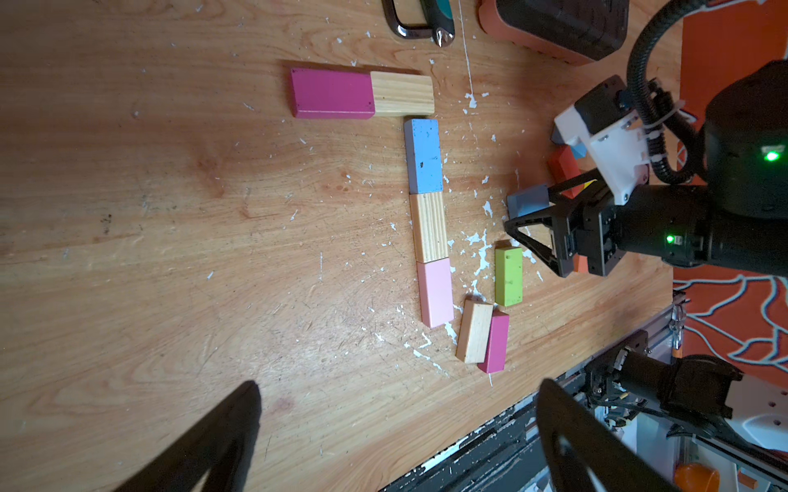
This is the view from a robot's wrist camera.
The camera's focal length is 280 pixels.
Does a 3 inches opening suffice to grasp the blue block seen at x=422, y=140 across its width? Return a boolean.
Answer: True
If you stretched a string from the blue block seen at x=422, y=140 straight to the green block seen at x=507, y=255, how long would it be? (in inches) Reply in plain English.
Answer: The green block seen at x=507, y=255 lies at a distance from the blue block seen at x=422, y=140 of about 6.0 inches.
